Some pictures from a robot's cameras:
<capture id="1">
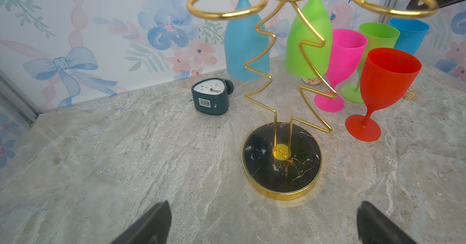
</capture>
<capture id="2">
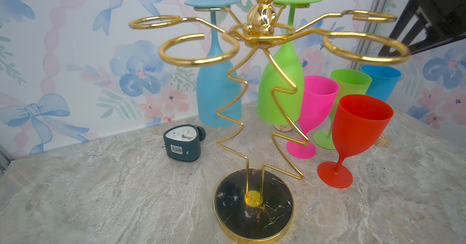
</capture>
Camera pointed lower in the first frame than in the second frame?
Yes.
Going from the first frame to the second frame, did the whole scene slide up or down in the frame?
Down.
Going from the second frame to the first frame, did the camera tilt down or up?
Down.
